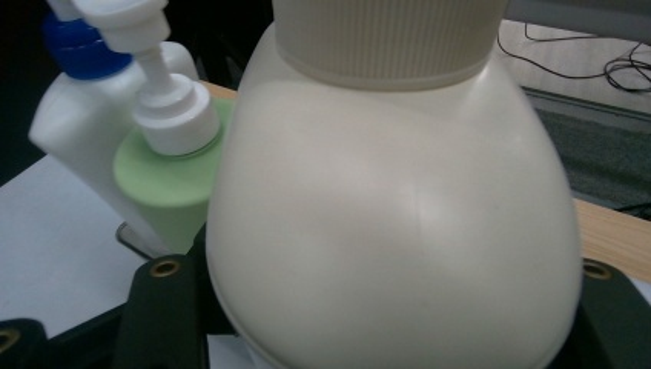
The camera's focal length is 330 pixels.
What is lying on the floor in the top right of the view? A tangle of black cables
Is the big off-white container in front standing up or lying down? It is standing upright.
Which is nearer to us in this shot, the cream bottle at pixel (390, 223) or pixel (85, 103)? The cream bottle at pixel (390, 223).
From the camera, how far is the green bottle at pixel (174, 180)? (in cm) 15.3 cm.
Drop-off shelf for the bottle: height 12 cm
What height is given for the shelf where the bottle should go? The shelf height is given as 12 cm.
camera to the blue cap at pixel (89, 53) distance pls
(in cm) 16.8 cm.
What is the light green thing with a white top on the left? A pump bottle
